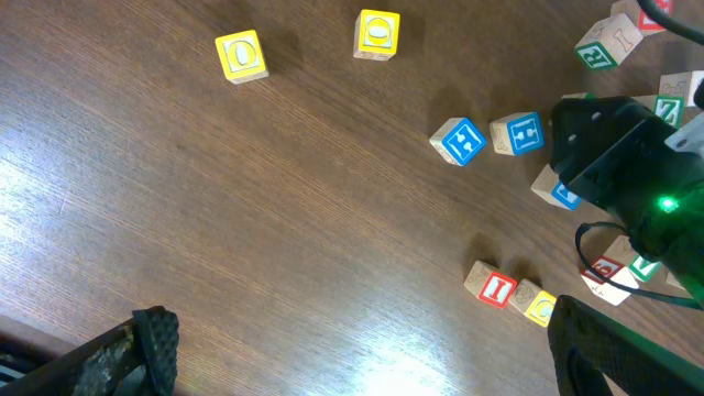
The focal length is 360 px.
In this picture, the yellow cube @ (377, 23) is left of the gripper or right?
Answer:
right
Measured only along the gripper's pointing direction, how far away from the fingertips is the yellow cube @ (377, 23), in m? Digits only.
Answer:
0.232
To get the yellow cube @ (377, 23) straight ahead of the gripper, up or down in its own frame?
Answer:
up
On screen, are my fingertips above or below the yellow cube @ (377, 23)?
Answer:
below
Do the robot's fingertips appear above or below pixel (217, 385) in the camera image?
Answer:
above
